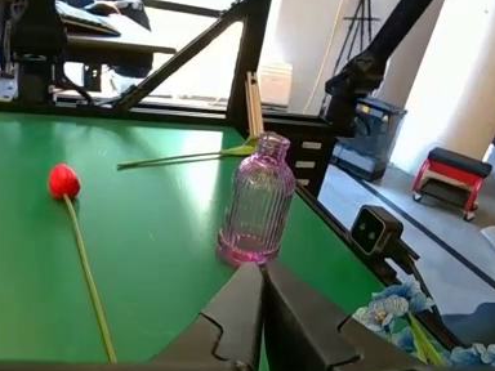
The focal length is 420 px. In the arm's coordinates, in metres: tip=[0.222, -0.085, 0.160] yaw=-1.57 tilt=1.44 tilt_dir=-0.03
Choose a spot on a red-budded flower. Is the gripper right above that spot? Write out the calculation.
Red-budded flower: pixel (63, 178)
Where the gripper would land: below the image
Gap right in the image ≈ -0.165 m
Gap up in the image ≈ 0.338 m
Image right, in the arm's axes = (cos(yaw), sin(yaw)) = (cos(-1.57), sin(-1.57)) = (0.001, -1.000)
Image up, in the arm's axes = (-sin(yaw), cos(yaw)) = (1.000, 0.001)
Move = gap right × image right + gap up × image up = -0.165 × (0.001, -1.000) + 0.338 × (1.000, 0.001) = (0.338, 0.165) m
Target = tip + move = (0.222, -0.085) + (0.338, 0.165) = (0.560, 0.080) m
Distance to move = √(0.338² + 0.165²) = 0.376 m
Lined up (within 0.02 m)? 0.376 ≥ 0.02, so no
